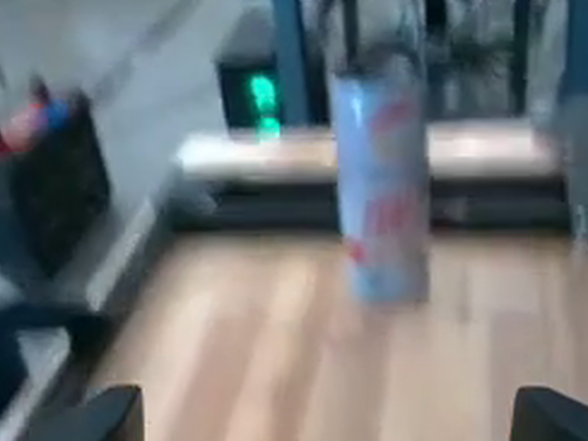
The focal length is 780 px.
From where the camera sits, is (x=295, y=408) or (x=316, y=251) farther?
(x=316, y=251)

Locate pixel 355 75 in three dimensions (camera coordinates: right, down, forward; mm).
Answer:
(35, -83, 466)

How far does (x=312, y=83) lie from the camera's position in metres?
1.724

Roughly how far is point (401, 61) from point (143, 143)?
2.537 meters

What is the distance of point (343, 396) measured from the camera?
1.496ft

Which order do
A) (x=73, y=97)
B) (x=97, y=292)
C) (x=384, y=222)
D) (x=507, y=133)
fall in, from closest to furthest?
(x=384, y=222), (x=97, y=292), (x=507, y=133), (x=73, y=97)

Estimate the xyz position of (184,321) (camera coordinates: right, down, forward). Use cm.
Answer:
(-7.7, 7.1, 54.0)

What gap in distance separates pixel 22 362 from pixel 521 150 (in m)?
0.436

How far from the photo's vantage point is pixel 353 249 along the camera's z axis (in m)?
0.517

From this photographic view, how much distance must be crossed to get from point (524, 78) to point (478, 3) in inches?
18.31

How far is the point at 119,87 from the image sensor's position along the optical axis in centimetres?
350.1

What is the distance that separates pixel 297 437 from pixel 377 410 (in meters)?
0.049

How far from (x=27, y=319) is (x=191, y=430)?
142mm

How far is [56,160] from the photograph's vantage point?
2196 millimetres

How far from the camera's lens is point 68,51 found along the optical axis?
13.346ft

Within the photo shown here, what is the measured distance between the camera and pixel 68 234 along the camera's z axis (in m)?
2.280

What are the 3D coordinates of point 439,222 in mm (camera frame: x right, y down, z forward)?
(110, 3, 600)

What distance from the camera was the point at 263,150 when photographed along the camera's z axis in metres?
0.723

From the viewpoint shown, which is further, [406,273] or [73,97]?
[73,97]

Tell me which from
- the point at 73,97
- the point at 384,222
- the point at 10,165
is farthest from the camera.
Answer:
the point at 73,97

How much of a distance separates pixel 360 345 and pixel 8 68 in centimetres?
386.8

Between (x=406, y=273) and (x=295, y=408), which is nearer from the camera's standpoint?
(x=295, y=408)

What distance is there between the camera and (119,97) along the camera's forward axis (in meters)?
3.374
